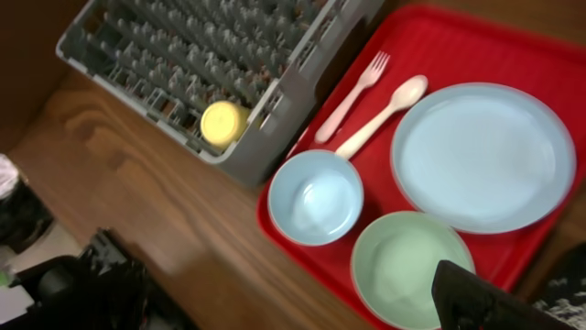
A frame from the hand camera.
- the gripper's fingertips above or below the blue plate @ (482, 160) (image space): below
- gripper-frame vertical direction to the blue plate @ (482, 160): down
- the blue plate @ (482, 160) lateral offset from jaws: right 23 centimeters
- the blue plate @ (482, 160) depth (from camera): 36 centimeters
